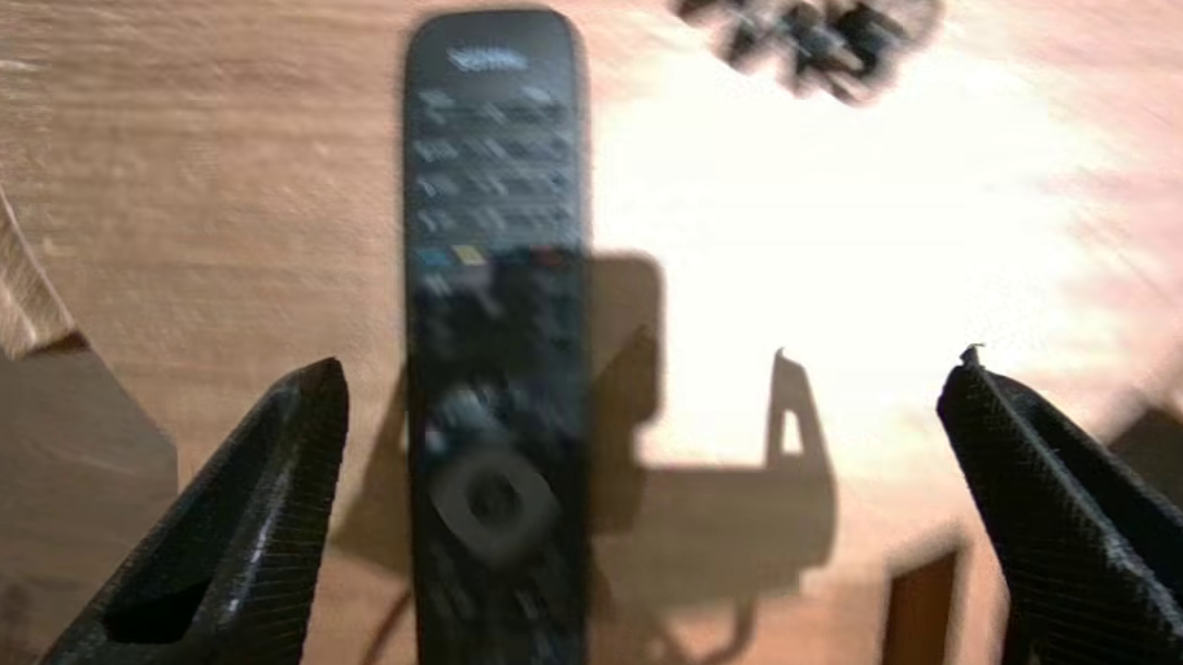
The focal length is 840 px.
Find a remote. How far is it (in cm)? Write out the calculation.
Pixel: (497, 373)
Endpoints: (406, 388), (590, 385)
Apparent span = √((590 − 406)² + (388 − 385)²) = 184 px
True span ≈ 4.8 cm
Distance = focal length × true span / apparent span = 840 × 4.8 / 184 = 21.9 cm
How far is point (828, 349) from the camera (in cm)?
22.3
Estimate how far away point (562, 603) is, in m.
0.222
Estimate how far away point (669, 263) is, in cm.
22.6
